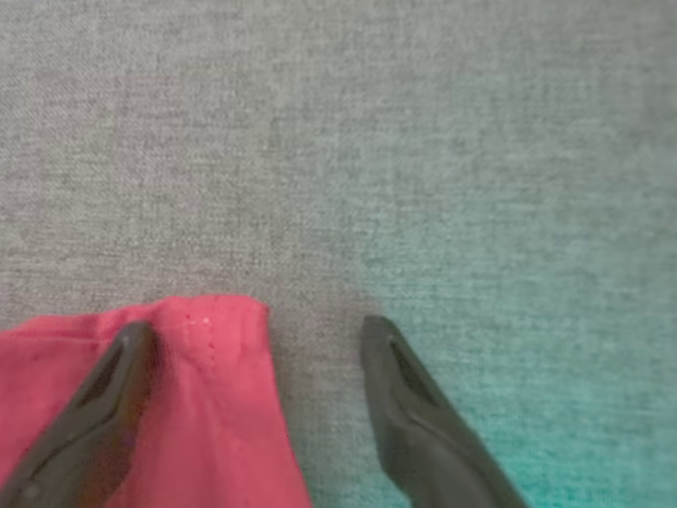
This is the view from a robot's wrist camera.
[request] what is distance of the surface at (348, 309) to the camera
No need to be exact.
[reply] 10 centimeters
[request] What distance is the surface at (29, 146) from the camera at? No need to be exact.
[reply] 11 centimeters
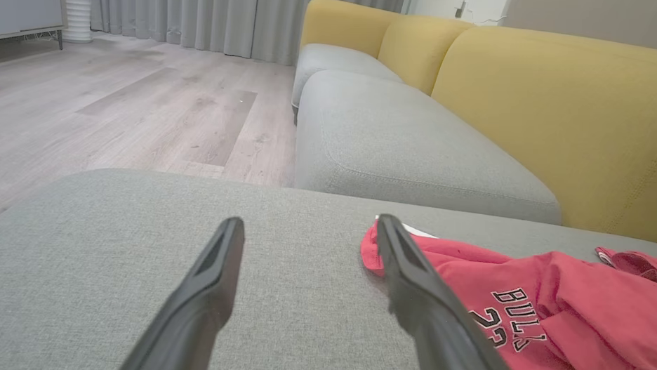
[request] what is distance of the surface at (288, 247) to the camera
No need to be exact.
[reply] 35 centimeters
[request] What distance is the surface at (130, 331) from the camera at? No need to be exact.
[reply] 23 centimeters
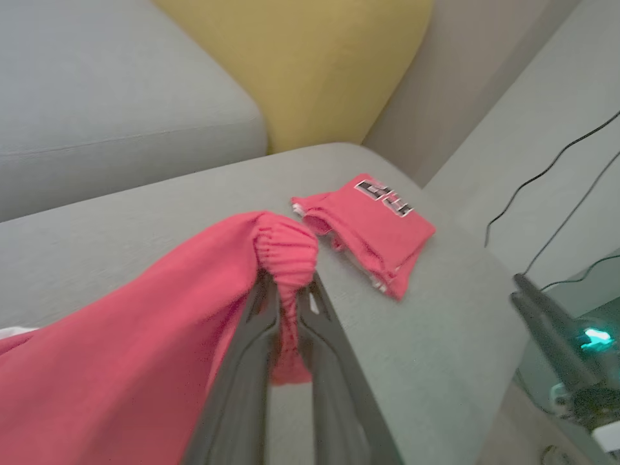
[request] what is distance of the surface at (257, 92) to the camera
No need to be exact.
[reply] 74 centimeters
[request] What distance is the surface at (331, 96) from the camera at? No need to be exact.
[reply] 70 centimeters
